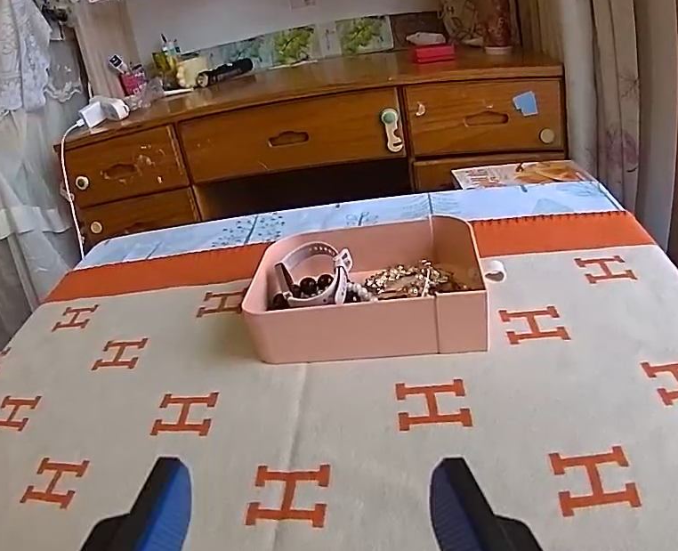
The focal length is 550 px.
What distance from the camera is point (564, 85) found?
99.4 cm

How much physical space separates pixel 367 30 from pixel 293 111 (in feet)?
1.861

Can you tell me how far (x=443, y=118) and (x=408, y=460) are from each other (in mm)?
898

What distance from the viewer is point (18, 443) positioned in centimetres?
36.4

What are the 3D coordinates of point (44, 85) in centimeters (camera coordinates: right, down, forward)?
(-78.3, -53.2, 125.7)

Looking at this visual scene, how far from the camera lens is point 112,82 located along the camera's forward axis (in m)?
1.431

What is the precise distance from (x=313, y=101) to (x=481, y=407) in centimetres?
89.1

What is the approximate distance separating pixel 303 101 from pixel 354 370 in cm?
83.4

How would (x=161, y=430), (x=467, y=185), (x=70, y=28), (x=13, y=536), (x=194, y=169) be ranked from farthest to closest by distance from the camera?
1. (x=70, y=28)
2. (x=194, y=169)
3. (x=467, y=185)
4. (x=161, y=430)
5. (x=13, y=536)

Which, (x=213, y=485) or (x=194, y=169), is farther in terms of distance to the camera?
(x=194, y=169)

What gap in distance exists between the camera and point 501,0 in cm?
111.0

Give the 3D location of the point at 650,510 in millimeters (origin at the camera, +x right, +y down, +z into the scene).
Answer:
(168, 119, 235)

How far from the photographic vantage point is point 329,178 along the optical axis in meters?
1.314

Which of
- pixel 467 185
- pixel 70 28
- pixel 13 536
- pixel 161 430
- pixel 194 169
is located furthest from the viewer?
pixel 70 28

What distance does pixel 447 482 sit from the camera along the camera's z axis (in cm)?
10.7

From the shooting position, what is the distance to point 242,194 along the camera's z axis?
4.488 feet

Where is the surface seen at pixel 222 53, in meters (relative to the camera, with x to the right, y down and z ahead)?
(-0.347, -0.689, 1.558)

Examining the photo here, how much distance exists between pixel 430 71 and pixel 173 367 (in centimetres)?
85.4

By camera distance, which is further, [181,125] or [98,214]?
[98,214]

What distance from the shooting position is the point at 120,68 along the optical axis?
1.431 metres

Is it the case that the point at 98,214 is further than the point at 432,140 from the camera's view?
Yes

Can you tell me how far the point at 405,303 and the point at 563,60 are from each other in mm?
866

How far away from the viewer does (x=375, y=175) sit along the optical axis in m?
1.266
